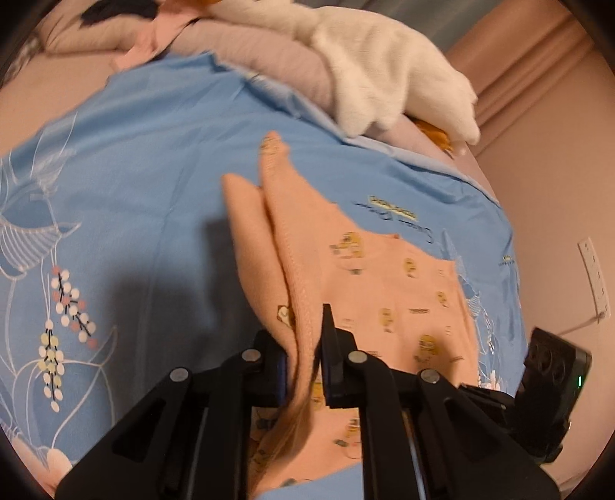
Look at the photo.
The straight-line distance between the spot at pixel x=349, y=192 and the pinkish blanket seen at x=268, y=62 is 23.9 cm.
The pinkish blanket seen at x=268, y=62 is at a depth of 26.7 cm.
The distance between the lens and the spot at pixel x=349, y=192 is 28.4 cm.
